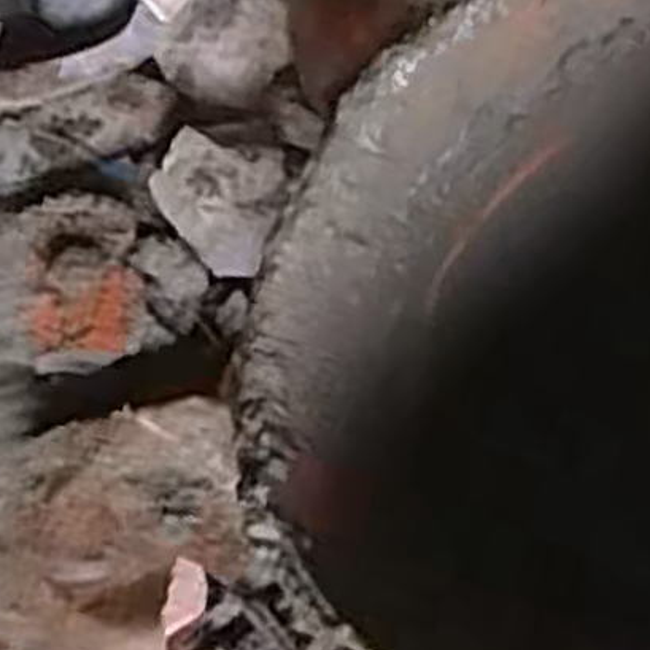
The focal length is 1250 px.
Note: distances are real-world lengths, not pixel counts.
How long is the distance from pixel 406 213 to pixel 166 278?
0.170 meters

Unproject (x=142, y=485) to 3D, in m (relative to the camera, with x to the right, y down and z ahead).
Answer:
(-0.084, 0.074, 0.583)

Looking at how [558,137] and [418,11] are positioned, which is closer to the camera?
[558,137]

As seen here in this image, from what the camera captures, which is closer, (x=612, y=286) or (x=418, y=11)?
(x=612, y=286)

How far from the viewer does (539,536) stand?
0.553 metres

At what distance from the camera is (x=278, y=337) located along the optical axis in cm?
49.8

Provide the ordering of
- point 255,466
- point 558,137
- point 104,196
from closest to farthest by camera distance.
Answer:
point 255,466 < point 558,137 < point 104,196

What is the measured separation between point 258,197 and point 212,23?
0.100 m

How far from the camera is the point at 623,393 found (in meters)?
0.558

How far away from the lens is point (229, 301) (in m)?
0.659

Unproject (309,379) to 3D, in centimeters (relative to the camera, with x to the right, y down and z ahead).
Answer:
(-0.6, 2.2, 50.6)

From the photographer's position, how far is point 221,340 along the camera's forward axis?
655mm

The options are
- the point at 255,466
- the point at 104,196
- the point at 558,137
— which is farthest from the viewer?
the point at 104,196

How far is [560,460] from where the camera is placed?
559mm

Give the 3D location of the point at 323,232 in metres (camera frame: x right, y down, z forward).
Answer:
(-0.001, -0.038, 0.509)

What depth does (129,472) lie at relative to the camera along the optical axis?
58.1 cm

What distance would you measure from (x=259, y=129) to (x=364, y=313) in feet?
0.563

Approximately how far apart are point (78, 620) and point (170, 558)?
0.048 metres

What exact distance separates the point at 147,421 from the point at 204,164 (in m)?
0.139

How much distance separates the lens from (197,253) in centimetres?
66.0

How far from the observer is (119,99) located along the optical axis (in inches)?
26.88

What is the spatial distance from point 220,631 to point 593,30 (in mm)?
314
